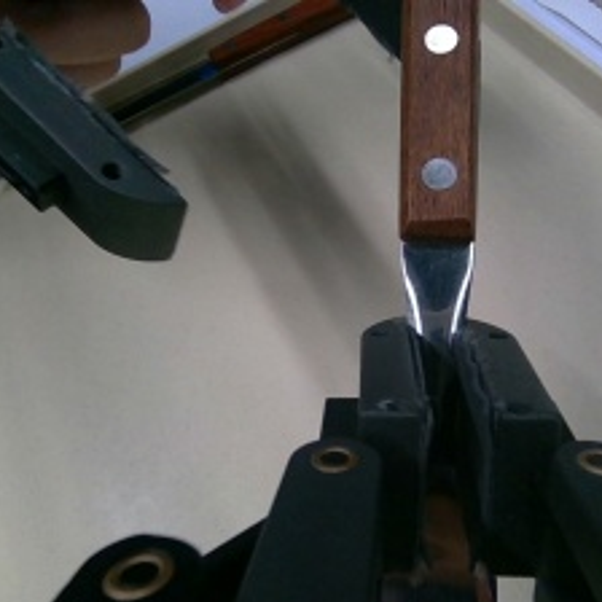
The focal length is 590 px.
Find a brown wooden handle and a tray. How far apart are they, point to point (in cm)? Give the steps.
Brown wooden handle: pixel (442, 73), depth ≈ 8.2 cm
Tray: pixel (108, 382), depth ≈ 19.6 cm
Offset across the image ≈ 11.4 cm
Depth offset = 19.6 − 8.2 = 11.4 cm
Total distance = √(offset across the image² + depth offset²) = √(11.4² + 11.4²) = 16.1 cm
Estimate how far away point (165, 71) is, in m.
0.26
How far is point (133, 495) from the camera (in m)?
0.18
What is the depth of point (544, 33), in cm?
21.4
